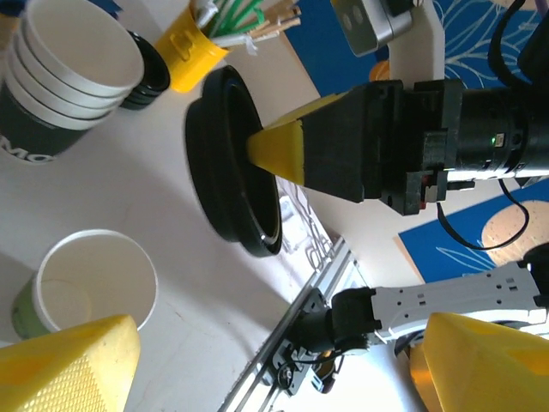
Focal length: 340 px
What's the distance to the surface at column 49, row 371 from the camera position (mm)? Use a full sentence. The estimated depth of the surface at column 49, row 371 from the camera is 64 mm.
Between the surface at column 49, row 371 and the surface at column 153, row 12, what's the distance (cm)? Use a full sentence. A straight line from the surface at column 49, row 371 to the surface at column 153, row 12 would be 68.9 cm long.
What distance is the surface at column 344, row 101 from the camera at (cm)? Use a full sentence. The distance from the camera to the surface at column 344, row 101 is 16.5 cm.
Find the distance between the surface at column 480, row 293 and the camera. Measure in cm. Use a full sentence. From where the picture was taken, the surface at column 480, row 293 is about 41.6 cm away.
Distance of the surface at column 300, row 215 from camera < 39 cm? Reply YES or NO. NO
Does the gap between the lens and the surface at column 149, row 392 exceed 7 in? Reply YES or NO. YES
